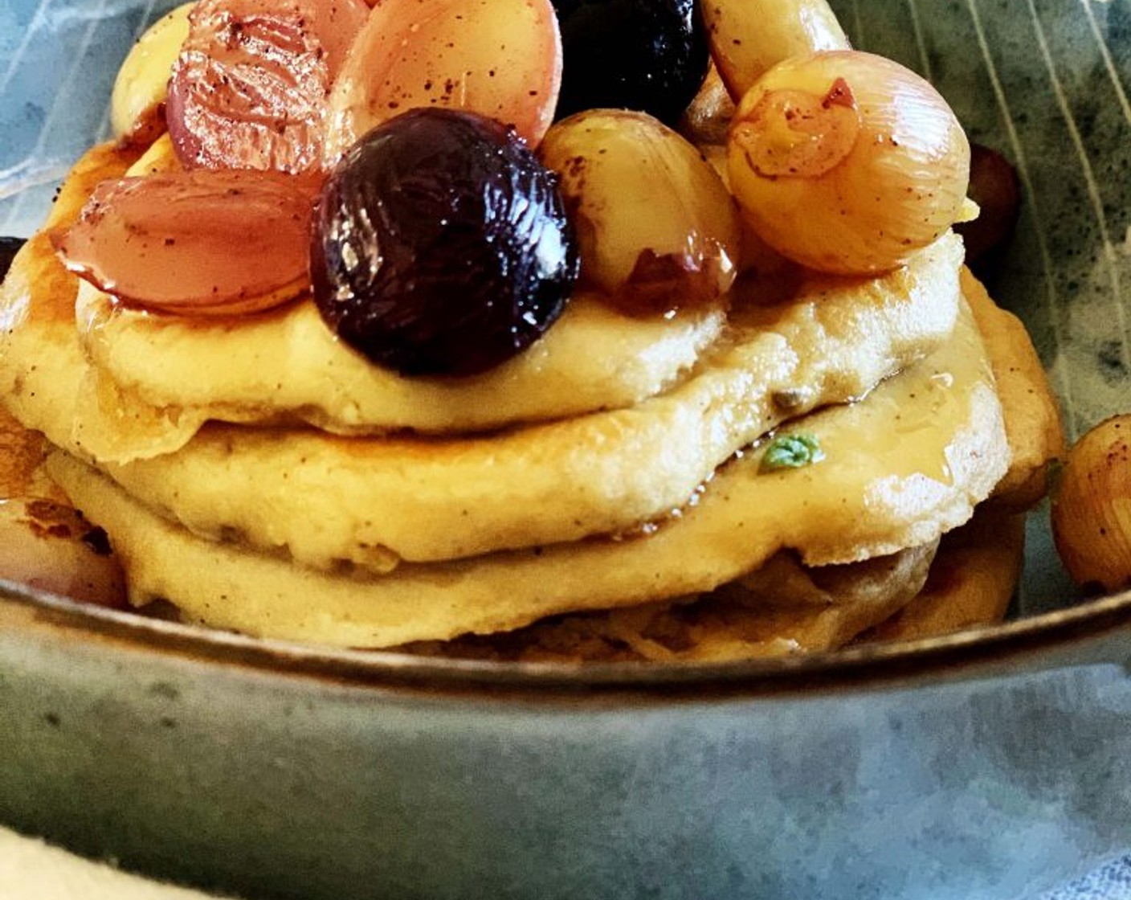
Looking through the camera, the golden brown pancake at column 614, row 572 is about 17 centimeters away.
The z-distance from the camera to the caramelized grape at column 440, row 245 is 16 centimeters.
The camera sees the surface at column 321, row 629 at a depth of 18 centimeters.
